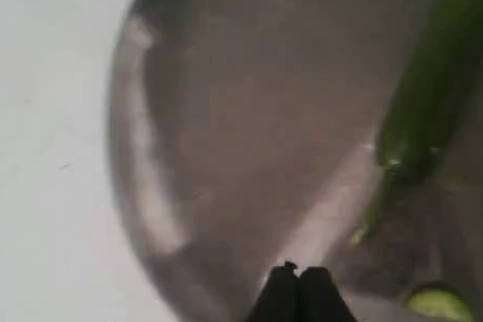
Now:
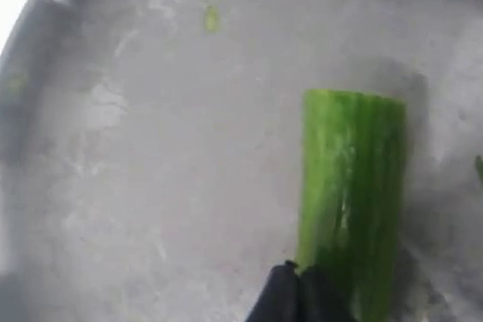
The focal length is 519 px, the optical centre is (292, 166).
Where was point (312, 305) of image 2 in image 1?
on the gripper
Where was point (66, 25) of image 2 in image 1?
out of view
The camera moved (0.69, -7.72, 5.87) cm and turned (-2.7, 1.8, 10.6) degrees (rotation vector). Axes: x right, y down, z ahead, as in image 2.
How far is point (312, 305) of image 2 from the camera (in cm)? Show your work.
Same point in image 1: it moves with the camera, so can't triangulate
Estimated depth ~ 9.6 cm
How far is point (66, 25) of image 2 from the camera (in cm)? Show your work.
Same point in image 1: out of view, so can't triangulate
Estimated depth ~ 18.0 cm
